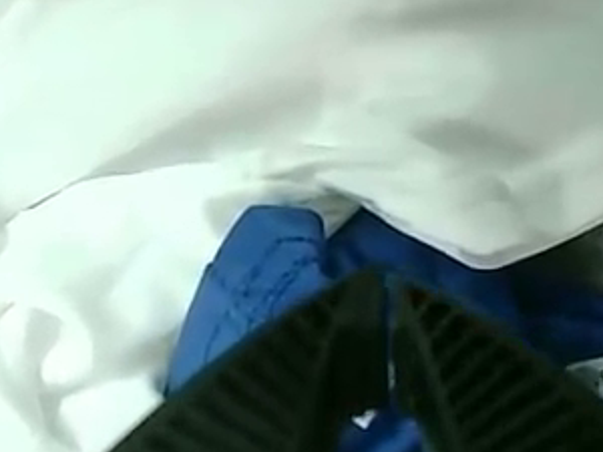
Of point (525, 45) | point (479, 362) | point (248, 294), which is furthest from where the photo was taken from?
point (525, 45)

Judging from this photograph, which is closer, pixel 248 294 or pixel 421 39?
pixel 248 294

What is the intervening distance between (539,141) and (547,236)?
0.019 meters

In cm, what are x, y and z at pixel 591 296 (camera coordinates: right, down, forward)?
(6.6, 1.6, 20.2)

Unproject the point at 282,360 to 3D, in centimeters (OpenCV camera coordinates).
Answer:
(-0.2, 1.6, 11.0)

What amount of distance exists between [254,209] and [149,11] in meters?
0.050

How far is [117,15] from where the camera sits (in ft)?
0.615

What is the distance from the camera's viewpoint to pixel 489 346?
0.370 ft

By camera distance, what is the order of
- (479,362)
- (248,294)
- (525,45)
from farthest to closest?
(525,45), (248,294), (479,362)

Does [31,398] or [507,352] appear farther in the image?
[31,398]

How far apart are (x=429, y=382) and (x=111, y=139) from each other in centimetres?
10.5

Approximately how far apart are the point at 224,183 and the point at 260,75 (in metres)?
0.025

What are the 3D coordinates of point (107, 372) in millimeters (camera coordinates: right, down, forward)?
(-35, 27, 178)

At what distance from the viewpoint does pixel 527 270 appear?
20.4cm

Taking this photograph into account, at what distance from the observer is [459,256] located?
0.164m

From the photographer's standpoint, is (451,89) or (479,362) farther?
(451,89)

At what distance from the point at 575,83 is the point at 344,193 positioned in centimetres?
5.3

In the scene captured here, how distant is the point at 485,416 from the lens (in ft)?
0.327

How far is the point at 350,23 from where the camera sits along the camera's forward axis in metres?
0.179

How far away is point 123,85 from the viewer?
0.191m

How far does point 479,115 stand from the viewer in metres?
0.175

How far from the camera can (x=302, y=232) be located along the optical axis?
0.163 metres

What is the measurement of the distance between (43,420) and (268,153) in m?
0.064
